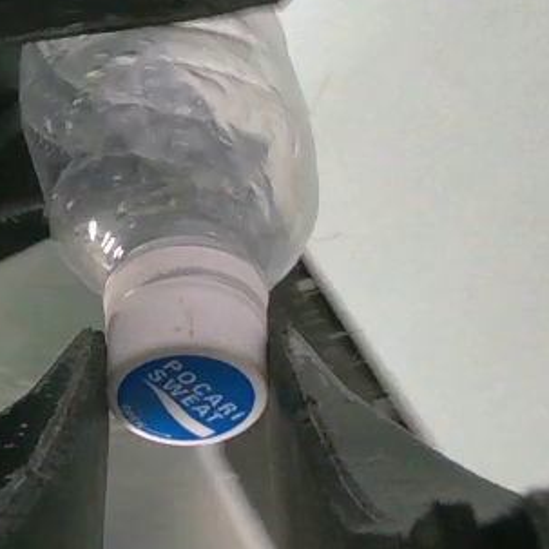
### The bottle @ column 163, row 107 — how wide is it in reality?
5.9 cm

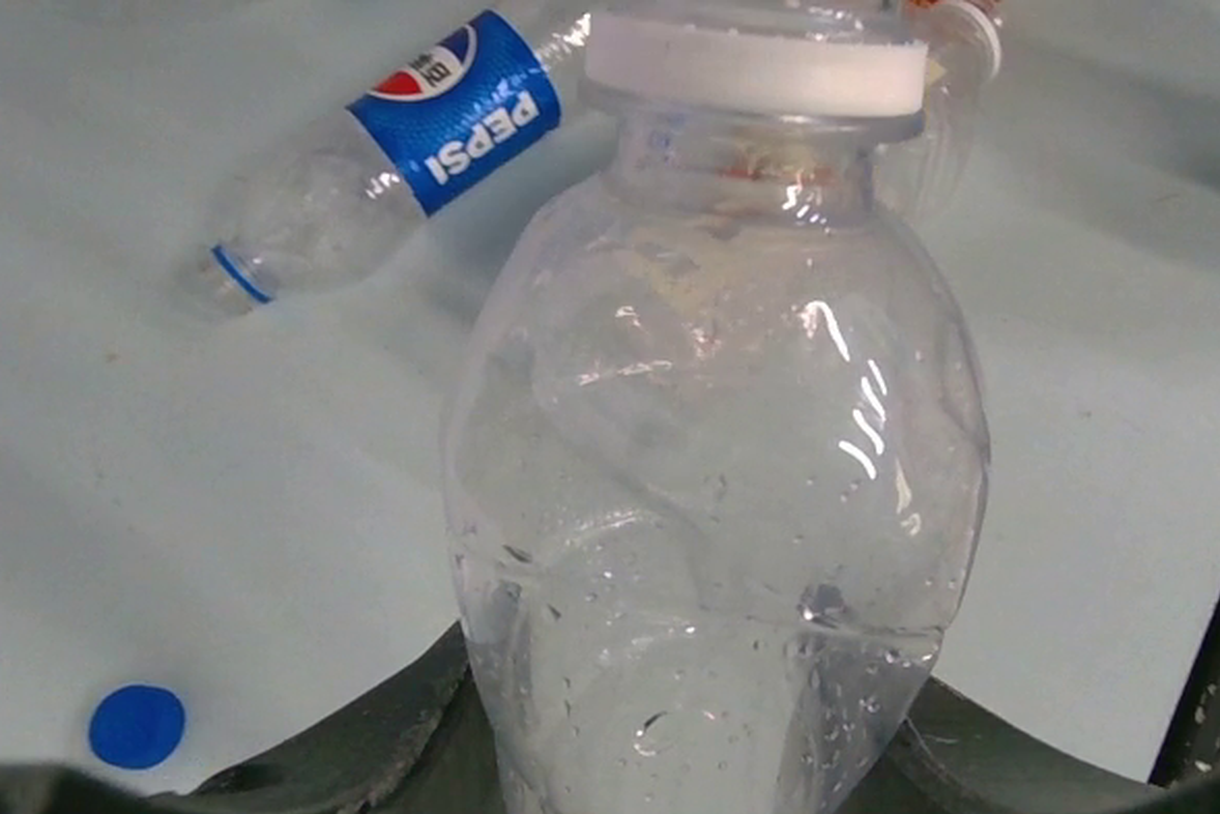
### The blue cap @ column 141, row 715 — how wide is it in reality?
3.4 cm

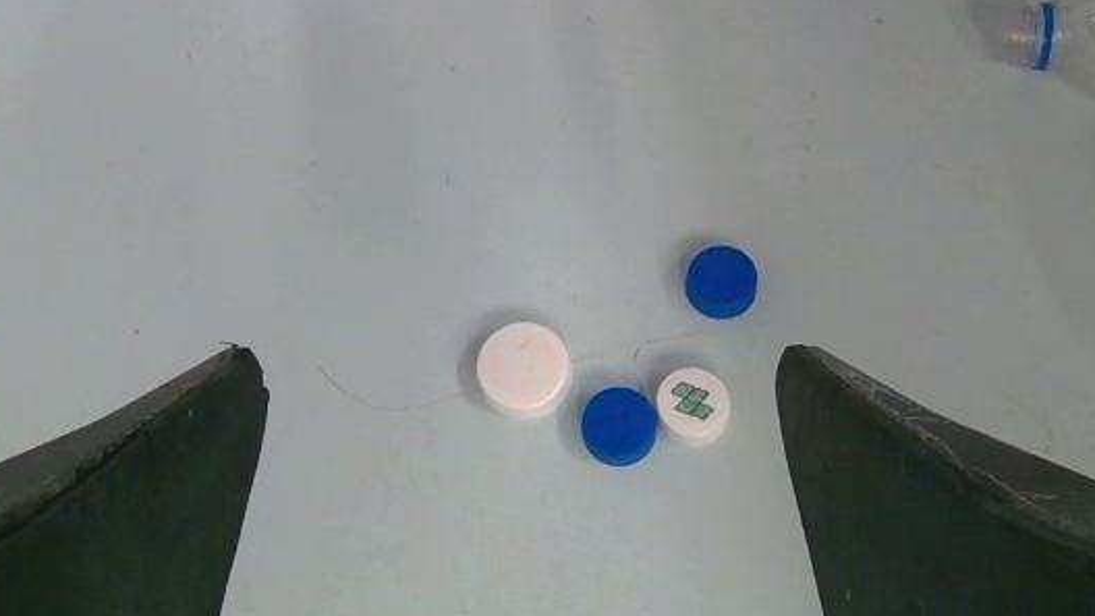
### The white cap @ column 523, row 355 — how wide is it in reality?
3.8 cm

